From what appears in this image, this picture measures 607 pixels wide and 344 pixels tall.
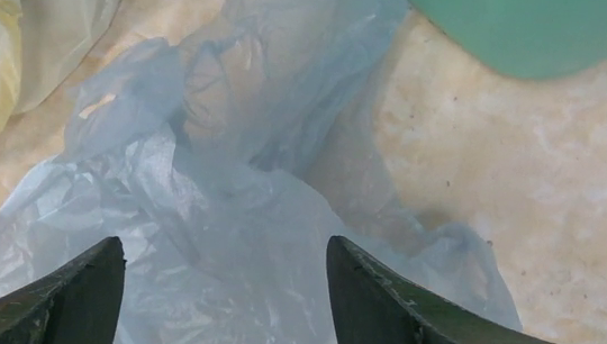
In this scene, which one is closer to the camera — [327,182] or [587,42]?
[587,42]

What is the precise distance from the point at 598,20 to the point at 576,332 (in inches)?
7.41

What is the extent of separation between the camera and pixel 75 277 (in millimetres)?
100

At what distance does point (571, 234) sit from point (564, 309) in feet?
0.148

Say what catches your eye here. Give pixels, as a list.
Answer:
- bag (233, 233)

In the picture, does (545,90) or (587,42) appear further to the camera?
(545,90)

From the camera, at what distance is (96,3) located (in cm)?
32.1

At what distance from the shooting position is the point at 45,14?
0.335 meters

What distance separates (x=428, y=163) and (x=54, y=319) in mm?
271

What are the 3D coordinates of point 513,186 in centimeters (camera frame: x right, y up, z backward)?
(12.7, -0.9, -31.8)

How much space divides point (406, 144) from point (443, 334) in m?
0.252

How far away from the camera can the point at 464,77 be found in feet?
1.065

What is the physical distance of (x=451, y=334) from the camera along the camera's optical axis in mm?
80

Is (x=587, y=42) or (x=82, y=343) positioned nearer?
(x=82, y=343)

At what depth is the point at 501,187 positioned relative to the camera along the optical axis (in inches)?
12.53

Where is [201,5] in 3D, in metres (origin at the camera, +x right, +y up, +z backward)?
(-0.073, 0.119, -0.341)

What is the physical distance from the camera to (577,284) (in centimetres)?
31.1

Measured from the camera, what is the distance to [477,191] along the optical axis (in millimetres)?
319
